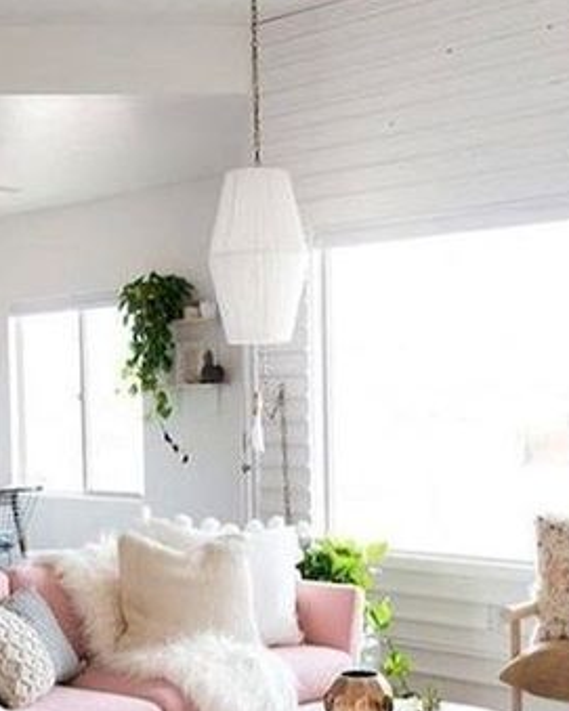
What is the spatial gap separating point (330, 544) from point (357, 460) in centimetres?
92

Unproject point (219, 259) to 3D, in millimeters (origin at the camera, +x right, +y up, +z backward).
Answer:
(-272, 395, -5261)

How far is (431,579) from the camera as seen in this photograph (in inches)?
218

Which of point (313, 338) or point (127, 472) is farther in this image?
point (127, 472)

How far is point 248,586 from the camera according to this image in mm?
4361

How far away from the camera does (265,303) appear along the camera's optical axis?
5189mm

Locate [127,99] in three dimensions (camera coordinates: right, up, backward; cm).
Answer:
(-72, 116, -586)

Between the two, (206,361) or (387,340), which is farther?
(206,361)

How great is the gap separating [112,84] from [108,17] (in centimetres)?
28

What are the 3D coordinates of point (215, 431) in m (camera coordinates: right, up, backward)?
(-0.41, -0.45, -7.36)

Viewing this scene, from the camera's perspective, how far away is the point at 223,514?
7.44 meters

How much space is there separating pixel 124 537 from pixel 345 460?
6.04 ft

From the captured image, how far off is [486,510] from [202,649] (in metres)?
1.91

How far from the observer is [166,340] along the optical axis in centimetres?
745

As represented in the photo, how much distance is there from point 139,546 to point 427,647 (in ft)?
5.85

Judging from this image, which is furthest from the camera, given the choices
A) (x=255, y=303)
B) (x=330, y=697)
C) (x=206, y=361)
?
(x=206, y=361)

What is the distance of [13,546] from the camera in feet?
24.0

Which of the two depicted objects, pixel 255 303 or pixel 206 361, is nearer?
pixel 255 303

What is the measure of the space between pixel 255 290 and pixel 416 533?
1.43m

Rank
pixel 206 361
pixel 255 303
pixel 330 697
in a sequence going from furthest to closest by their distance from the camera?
pixel 206 361, pixel 255 303, pixel 330 697

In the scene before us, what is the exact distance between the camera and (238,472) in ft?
23.7

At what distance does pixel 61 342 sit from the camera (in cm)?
858

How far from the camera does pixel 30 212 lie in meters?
8.66
